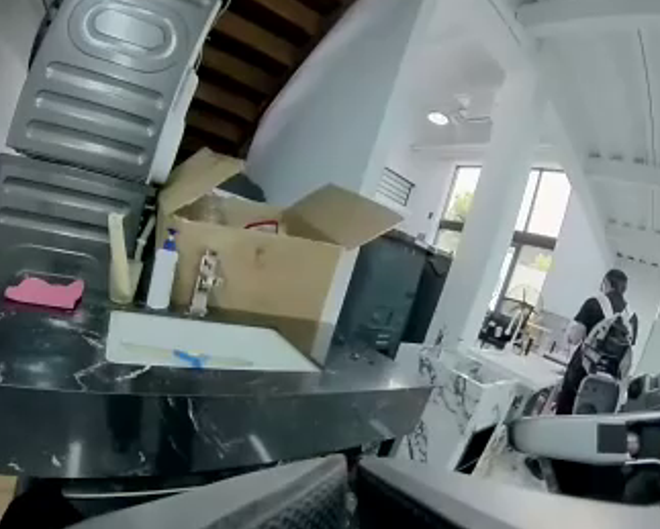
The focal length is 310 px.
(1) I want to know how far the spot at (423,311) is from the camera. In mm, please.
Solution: 1993 millimeters
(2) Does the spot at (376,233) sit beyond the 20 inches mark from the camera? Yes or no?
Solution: yes
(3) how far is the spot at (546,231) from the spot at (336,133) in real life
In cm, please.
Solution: 590.7 centimeters
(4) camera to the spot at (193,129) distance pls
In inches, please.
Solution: 95.3 inches
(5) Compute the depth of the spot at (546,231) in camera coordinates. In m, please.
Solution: 5.563 meters
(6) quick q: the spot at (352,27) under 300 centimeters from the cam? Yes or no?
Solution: yes
